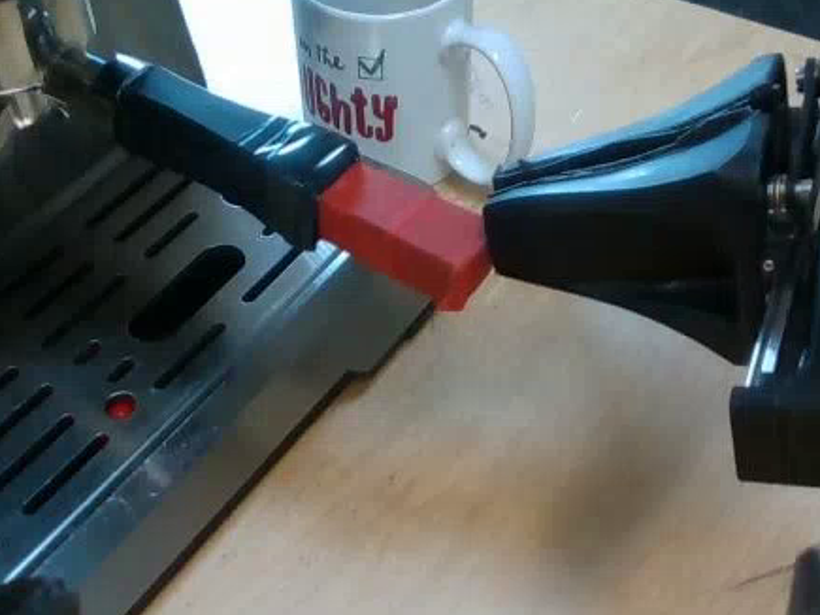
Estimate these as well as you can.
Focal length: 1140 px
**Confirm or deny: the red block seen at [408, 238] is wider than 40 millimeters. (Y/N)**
N

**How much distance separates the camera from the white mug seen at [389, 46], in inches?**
About 18.9 inches from the camera.

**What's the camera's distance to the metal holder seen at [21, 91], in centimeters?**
I'd estimate 34.0 centimeters.

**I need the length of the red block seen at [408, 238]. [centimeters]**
close to 4.8 centimeters

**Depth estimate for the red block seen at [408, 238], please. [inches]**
Roughly 11.6 inches.

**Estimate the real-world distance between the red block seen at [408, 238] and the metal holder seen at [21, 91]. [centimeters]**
That's roughly 13.3 centimeters.

